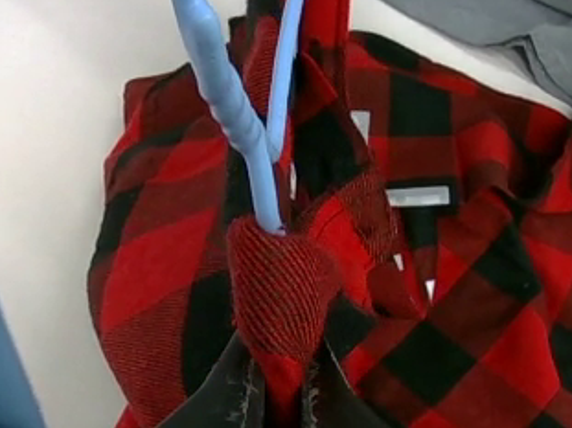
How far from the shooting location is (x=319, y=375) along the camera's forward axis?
0.11 meters

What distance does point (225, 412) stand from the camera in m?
0.10

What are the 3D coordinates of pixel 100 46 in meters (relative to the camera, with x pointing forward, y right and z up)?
(0.448, -0.115, 0.103)

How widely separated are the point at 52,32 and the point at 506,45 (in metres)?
0.29

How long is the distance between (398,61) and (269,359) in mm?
350

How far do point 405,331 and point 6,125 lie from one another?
0.845 ft

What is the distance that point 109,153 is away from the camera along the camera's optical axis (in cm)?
42.0

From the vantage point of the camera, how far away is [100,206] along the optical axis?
40.7 cm

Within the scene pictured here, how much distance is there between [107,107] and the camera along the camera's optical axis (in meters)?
0.43

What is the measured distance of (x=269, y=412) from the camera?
10.2 cm

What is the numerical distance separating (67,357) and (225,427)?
303 millimetres

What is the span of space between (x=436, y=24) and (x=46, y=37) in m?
0.25

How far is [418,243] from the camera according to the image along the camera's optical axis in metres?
0.39

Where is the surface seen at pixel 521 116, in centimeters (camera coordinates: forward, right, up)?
(45.0, 14.5, 6.0)

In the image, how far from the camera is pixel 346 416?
0.10m

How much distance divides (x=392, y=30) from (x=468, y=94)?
0.08m

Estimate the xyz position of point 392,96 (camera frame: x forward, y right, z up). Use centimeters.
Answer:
(41.4, 6.0, 6.6)

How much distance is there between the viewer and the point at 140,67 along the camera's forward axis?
446 mm
